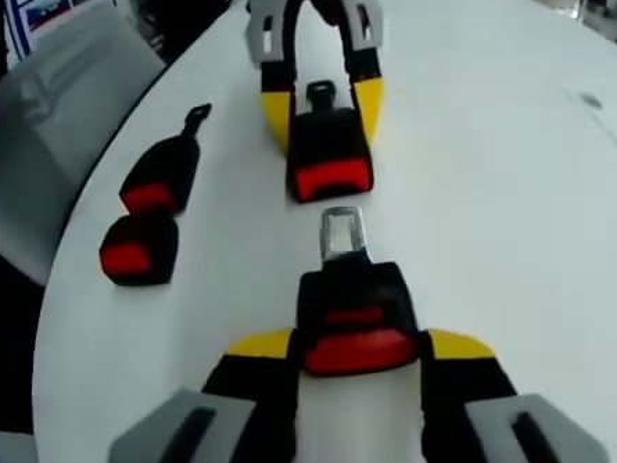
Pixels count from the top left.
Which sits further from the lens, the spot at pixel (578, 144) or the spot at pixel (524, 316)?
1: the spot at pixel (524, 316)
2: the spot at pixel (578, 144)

2

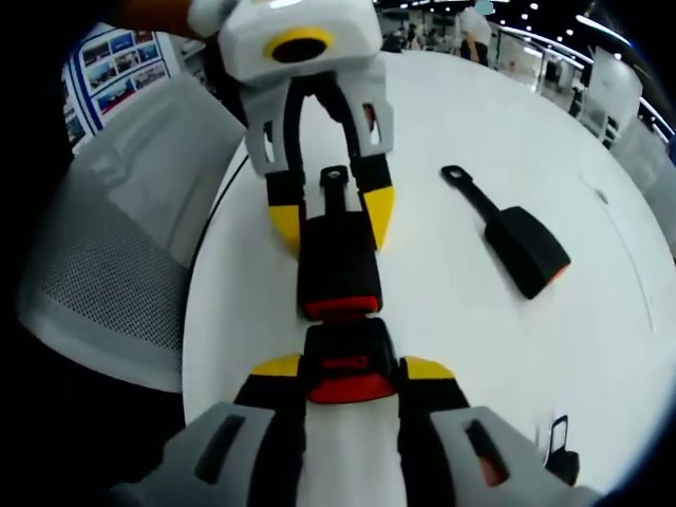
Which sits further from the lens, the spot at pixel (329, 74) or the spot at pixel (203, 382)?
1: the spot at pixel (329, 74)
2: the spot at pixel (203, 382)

2

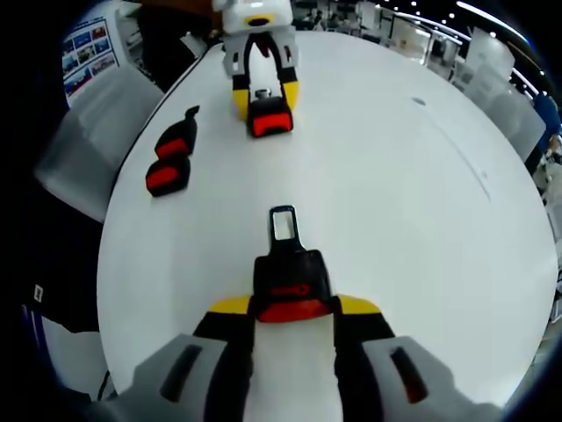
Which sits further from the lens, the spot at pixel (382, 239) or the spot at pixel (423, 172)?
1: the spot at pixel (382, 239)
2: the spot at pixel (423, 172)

2

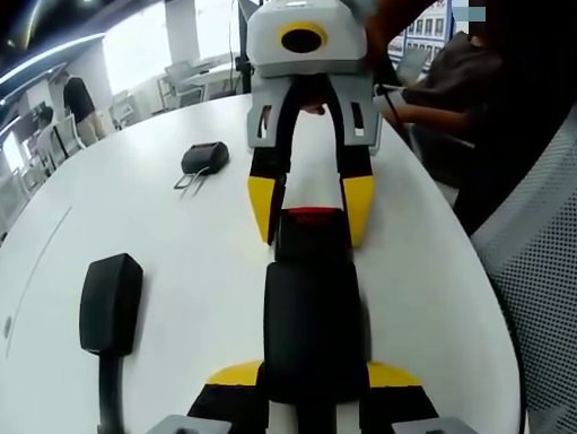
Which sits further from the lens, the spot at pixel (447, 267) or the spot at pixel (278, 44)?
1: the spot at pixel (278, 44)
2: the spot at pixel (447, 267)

2

